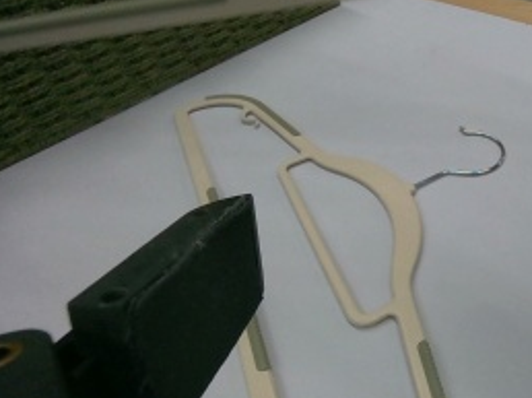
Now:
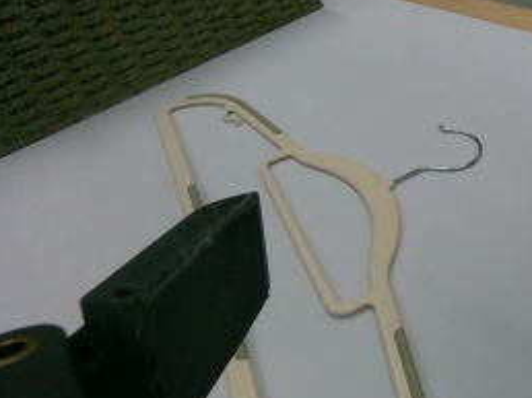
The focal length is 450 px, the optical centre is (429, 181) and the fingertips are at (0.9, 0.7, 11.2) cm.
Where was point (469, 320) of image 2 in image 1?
[493, 332]
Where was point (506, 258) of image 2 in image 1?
[530, 266]
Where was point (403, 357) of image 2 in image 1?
[427, 371]
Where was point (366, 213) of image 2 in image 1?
[386, 218]
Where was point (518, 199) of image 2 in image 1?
out of view
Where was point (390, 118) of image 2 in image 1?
[410, 120]
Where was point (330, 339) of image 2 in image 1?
[353, 350]
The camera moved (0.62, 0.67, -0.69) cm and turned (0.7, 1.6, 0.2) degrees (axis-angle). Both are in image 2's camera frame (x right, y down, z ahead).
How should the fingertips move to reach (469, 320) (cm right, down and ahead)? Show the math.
In image 1: (493, 332)
Lens distortion: small
Corrected for the turn = (493, 332) rotated by (-0.7, -1.6, -0.2) degrees = (481, 337)
Shift in y = 337 - 320 = 17 px
Pixels from centre = 337 - 181 = 156 px
Depth = (focal length · move down - pixels from centre · move ahead) / shift = (450 · 0.67 - 156 · (-0.69)) / 17 = (301.5 - (-107.64)) / 17 = 409.14 / 17 = 24.1 cm
Right of the camera = (x - centre x) · depth / focal length = (469 - 429) · 24.1 / 450 = 2.1 cm
Down from the camera = (y - centre y) · depth / focal length = (320 - 181) · 24.1 / 450 = 7.4 cm
Offset = (right, down, depth) - fingertips = (2.1, 7.4, 24.1) - (0.9, 0.7, 11.2) = (1.2, 6.7, 12.9) cm
Between the fingers? no
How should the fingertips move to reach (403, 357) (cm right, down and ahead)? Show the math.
In image 1: (427, 371)
Lens distortion: small
Corrected for the turn = (427, 371) rotated by (-0.7, -1.6, -0.2) degrees = (415, 378)
Shift in y = 378 - 357 = 21 px
Pixels from centre = 378 - 181 = 197 px
Depth = (focal length · move down - pixels from centre · move ahead) / shift = (450 · 0.67 - 197 · (-0.69)) / 21 = (301.5 - (-135.93)) / 21 = 437.43 / 21 = 20.8 cm
Right of the camera = (x - centre x) · depth / focal length = (403 - 429) · 20.8 / 450 = -1.2 cm
Down from the camera = (y - centre y) · depth / focal length = (357 - 181) · 20.8 / 450 = 8.1 cm
Offset = (right, down, depth) - fingertips = (-1.2, 8.1, 20.8) - (0.9, 0.7, 11.2) = (-2.1, 7.4, 9.6) cm
Between the fingers? no
